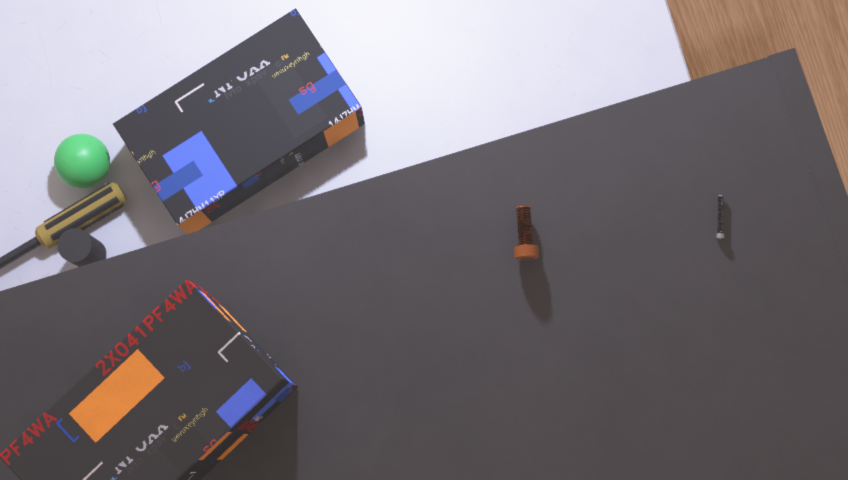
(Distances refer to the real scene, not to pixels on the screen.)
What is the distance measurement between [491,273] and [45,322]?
231 mm

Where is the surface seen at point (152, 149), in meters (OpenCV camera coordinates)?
(-0.205, -0.068, 1.120)

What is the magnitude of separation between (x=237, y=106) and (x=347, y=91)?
8.4 centimetres

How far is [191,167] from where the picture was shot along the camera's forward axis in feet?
3.669

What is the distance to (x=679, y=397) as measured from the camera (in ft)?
2.482

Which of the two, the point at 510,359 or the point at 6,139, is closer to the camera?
the point at 510,359

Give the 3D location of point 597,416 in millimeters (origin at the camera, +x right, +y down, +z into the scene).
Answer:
(88, 90, 755)

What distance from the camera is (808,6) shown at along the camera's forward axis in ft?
6.830

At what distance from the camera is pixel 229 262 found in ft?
2.517

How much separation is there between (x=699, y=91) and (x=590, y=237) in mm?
97

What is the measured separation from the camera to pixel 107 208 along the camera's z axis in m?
1.157

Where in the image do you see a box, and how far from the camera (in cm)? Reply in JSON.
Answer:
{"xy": [240, 122], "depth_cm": 112.3}

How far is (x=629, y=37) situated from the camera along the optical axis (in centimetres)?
119.3

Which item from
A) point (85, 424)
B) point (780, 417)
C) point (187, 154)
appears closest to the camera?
point (85, 424)

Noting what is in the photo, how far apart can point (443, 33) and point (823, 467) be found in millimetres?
557

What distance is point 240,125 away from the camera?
112.3cm

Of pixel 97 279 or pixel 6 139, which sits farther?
pixel 6 139

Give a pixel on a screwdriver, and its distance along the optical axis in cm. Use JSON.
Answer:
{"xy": [71, 219], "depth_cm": 115.3}

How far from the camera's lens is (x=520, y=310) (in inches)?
30.05
